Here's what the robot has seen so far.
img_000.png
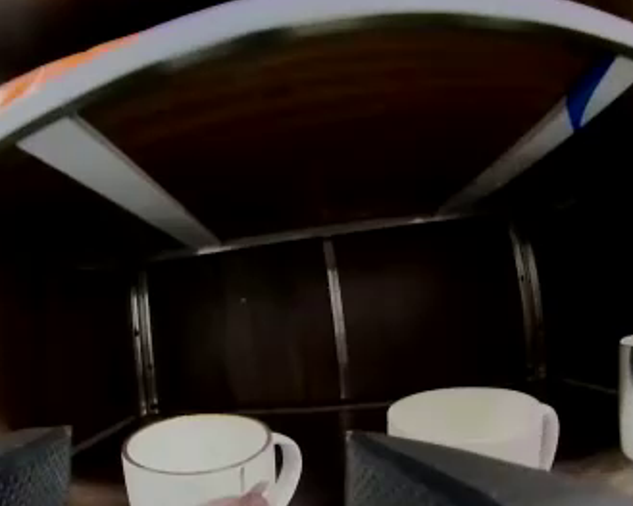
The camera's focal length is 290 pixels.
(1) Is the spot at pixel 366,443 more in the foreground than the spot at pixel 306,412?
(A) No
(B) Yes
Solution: (B) Yes
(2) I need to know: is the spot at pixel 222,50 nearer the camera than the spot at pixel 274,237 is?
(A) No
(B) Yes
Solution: (B) Yes
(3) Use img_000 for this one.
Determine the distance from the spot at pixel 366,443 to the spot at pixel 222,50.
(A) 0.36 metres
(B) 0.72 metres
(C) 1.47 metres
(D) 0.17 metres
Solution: (D) 0.17 metres
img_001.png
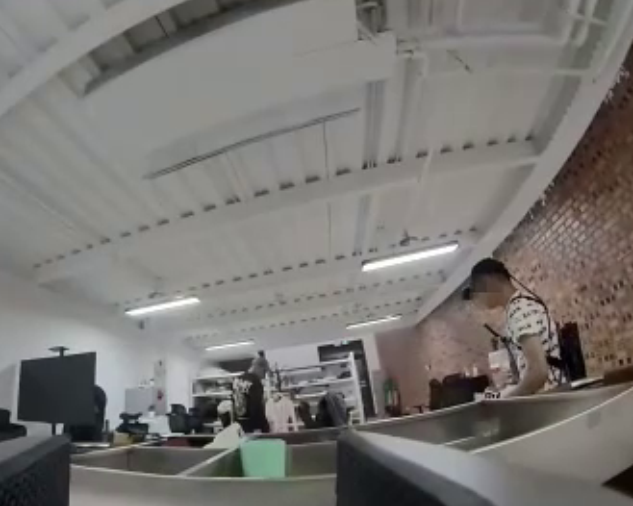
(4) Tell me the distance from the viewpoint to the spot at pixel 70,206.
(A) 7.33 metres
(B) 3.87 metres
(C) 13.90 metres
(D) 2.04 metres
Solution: (D) 2.04 metres
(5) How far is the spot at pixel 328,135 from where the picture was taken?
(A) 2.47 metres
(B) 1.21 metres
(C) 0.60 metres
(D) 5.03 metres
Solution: (A) 2.47 metres
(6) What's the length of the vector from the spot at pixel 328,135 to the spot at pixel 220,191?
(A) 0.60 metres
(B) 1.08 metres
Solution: (B) 1.08 metres
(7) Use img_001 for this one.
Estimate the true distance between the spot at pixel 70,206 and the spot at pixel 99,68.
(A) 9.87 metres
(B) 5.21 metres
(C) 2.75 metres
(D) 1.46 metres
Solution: (D) 1.46 metres
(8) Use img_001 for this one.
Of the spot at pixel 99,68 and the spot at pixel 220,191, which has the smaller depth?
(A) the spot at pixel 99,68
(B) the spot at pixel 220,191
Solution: (A) the spot at pixel 99,68
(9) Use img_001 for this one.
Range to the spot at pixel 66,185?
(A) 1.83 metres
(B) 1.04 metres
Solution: (A) 1.83 metres
